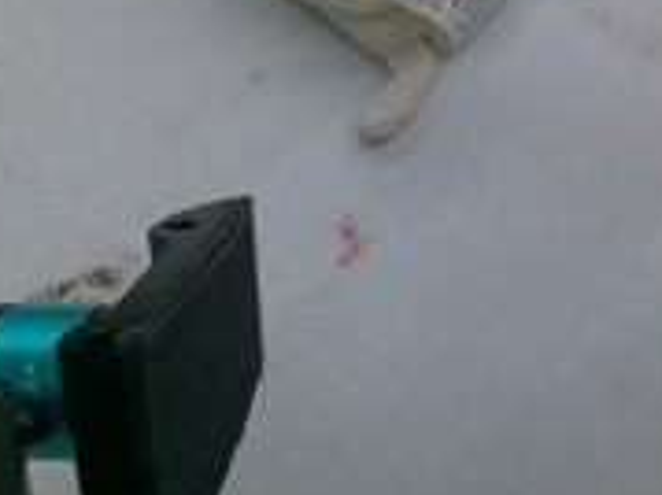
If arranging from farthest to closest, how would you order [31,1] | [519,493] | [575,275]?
[31,1] > [575,275] > [519,493]

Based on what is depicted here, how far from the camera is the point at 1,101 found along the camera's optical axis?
0.20 metres

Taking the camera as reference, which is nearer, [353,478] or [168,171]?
[353,478]

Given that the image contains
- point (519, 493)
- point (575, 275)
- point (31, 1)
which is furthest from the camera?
point (31, 1)

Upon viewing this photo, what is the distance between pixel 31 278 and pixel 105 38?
70mm

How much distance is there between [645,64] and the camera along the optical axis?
19.1 centimetres

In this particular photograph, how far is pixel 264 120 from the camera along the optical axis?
19.0cm

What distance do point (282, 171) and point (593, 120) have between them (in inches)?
2.88

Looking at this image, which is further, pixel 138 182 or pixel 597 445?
pixel 138 182

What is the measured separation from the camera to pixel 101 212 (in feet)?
0.58

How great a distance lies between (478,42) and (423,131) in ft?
0.11

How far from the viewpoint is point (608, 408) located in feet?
0.47

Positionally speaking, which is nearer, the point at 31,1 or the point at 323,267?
the point at 323,267

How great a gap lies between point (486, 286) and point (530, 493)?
42mm

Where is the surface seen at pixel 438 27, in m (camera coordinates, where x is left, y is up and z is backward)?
(-0.026, 0.053, -0.188)

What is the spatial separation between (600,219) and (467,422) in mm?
55

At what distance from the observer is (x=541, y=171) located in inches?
6.89

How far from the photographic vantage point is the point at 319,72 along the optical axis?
197 millimetres

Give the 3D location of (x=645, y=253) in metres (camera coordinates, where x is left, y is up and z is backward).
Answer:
(-0.066, -0.001, -0.161)

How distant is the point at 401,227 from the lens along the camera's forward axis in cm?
17.0

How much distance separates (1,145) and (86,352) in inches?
5.27

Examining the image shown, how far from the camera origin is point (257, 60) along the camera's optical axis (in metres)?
0.20

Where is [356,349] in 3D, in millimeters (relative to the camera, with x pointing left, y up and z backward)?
(-6, -19, -155)
